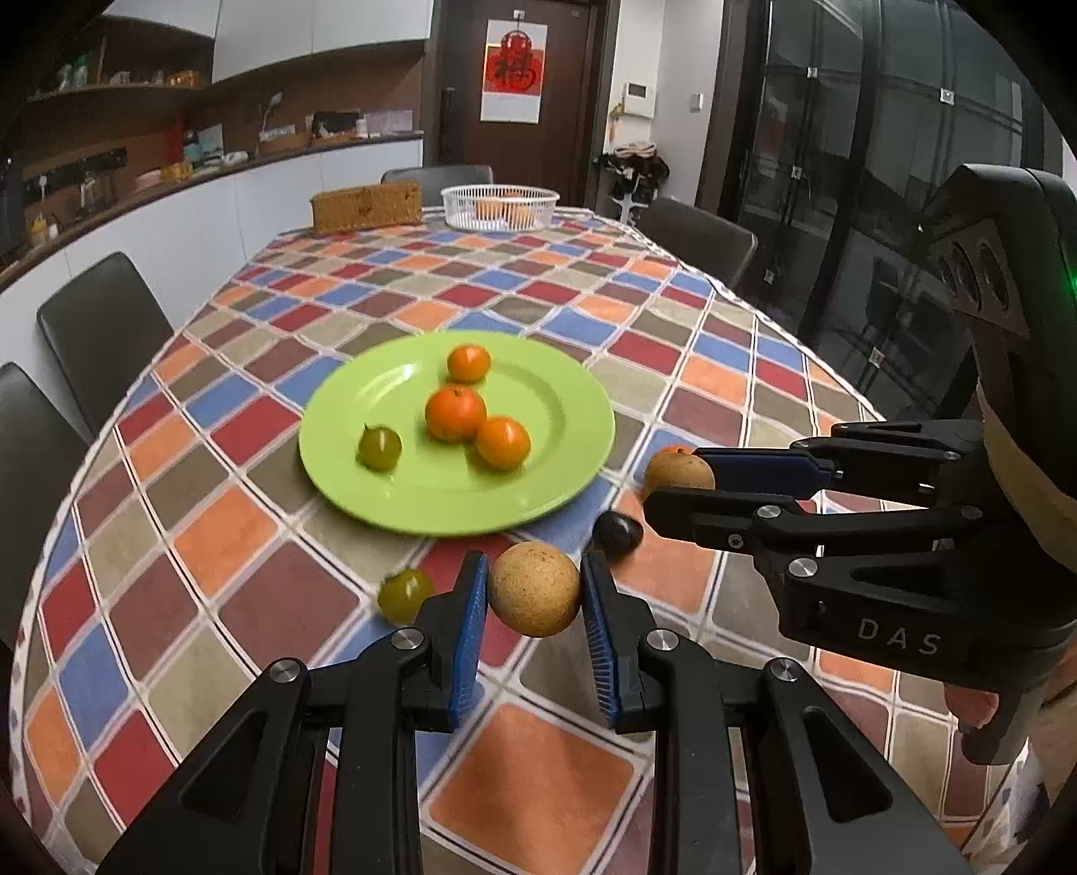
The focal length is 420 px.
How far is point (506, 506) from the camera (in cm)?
22.5
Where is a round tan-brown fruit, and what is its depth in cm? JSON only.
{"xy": [534, 588], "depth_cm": 10.6}
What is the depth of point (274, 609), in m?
0.179
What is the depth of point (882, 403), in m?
1.011
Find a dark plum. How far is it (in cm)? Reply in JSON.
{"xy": [616, 530], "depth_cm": 21.4}
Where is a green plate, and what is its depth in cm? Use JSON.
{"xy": [571, 430], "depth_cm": 28.1}
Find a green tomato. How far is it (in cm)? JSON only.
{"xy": [378, 448], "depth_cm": 23.9}
